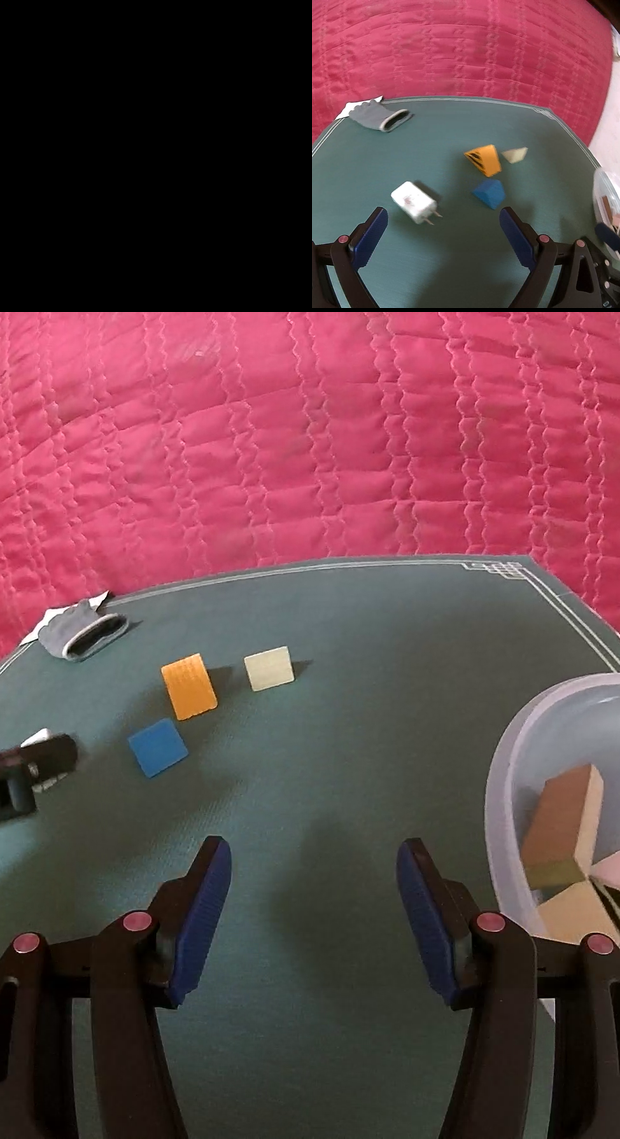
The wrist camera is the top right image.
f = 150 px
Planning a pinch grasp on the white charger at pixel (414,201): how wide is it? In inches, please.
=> 1.3 inches
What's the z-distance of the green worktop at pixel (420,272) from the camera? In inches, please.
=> 4.6 inches
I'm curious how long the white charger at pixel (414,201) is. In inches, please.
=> 1.9 inches
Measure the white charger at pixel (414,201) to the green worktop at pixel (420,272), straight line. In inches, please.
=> 3.0 inches
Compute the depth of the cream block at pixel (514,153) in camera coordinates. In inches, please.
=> 8.2 inches
